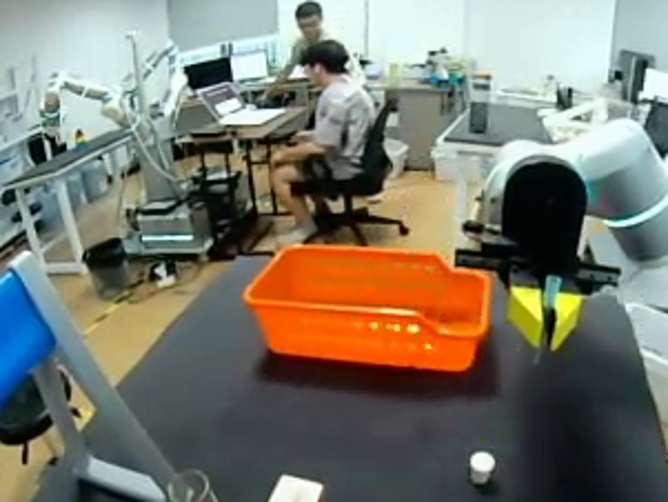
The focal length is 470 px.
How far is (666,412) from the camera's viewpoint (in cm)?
125.4

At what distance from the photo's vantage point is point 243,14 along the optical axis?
214.40 inches

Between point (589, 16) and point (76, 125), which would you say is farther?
point (76, 125)

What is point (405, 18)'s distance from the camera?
4811mm

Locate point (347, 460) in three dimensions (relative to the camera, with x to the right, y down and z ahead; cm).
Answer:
(0.9, 20.7, 43.8)

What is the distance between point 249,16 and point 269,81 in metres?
1.113

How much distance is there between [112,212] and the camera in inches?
158.47

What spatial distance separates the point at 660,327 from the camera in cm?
140.5

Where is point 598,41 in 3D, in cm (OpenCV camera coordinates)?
(262.4, -249.1, 423.1)

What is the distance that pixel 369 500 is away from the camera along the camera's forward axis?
0.390 metres

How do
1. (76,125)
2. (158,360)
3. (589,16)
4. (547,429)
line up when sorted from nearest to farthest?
(547,429), (158,360), (589,16), (76,125)

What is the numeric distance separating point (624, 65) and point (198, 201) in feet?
14.512

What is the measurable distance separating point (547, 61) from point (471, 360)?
501.9cm

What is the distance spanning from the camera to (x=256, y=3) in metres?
5.343

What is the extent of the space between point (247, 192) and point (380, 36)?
2886 mm

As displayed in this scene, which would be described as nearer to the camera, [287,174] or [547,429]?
[547,429]

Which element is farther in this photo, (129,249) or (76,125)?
(76,125)

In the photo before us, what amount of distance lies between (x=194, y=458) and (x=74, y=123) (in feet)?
17.325

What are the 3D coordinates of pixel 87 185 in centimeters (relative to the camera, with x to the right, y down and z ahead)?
(-263.4, -83.9, 454.0)

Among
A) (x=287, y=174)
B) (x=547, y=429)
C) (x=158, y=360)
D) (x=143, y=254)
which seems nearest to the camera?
(x=547, y=429)

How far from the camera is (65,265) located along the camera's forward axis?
2.938 metres

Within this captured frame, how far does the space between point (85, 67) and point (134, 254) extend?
335.6 centimetres

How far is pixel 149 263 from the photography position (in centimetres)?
281.3
